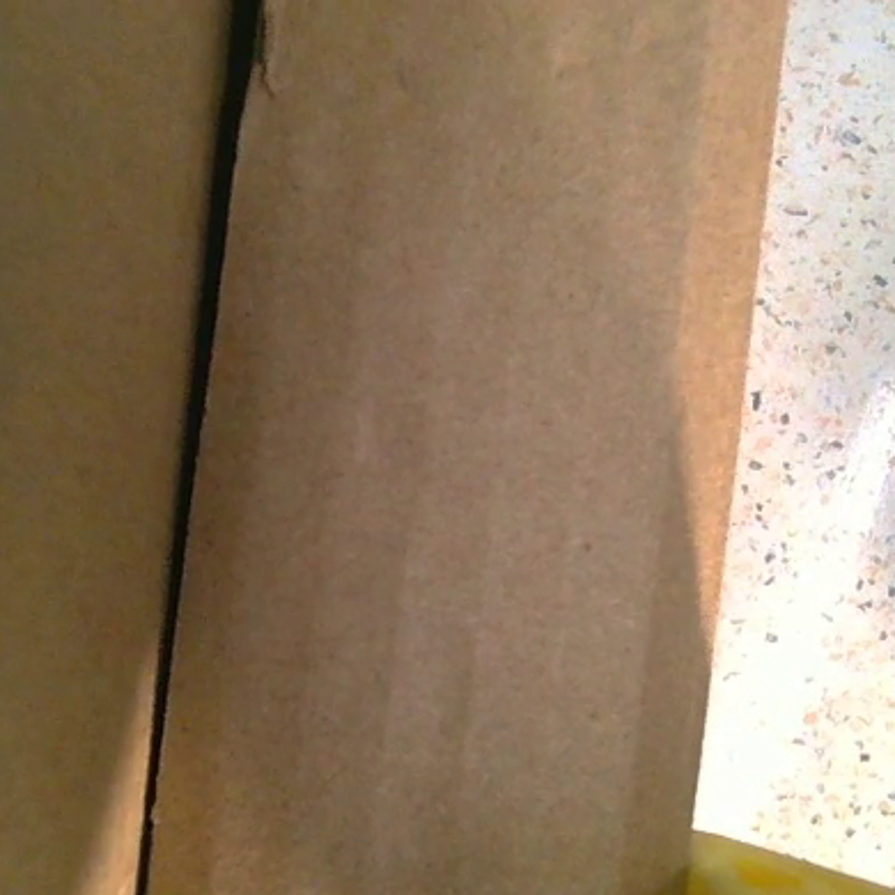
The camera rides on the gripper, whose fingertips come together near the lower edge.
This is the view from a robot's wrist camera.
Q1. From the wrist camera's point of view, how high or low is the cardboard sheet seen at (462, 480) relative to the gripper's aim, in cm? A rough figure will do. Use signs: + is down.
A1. -4

